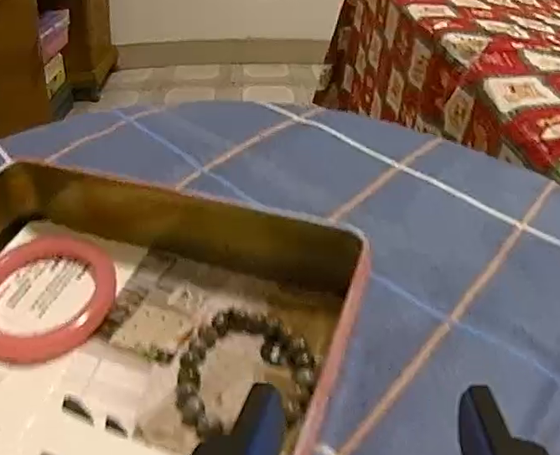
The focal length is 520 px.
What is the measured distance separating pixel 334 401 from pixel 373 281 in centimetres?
7.6

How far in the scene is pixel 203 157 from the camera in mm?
334

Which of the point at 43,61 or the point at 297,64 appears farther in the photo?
the point at 297,64

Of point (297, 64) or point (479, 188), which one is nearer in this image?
point (479, 188)

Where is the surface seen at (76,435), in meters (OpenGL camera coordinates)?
(-0.083, -0.079, -0.180)

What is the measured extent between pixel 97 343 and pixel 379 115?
887 millimetres

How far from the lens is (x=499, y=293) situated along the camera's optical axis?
0.243 meters

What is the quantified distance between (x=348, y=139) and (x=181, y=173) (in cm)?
11.8

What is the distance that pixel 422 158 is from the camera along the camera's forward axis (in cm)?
33.8

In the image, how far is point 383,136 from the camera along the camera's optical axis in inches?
14.21

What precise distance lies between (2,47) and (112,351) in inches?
42.95

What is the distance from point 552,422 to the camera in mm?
182

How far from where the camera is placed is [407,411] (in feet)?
0.632

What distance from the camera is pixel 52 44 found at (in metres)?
1.415

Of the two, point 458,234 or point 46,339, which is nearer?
point 46,339

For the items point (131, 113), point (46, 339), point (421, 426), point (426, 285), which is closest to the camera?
point (421, 426)

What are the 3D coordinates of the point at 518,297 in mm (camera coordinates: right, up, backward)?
(121, -35, -240)

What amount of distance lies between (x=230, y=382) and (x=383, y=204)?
0.149 metres

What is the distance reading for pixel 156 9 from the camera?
2028 mm

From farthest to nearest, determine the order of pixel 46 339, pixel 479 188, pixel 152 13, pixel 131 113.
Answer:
pixel 152 13, pixel 131 113, pixel 479 188, pixel 46 339

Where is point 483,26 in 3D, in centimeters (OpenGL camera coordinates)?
(30.9, 32.7, -72.6)

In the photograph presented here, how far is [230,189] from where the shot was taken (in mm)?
310

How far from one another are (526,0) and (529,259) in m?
1.039
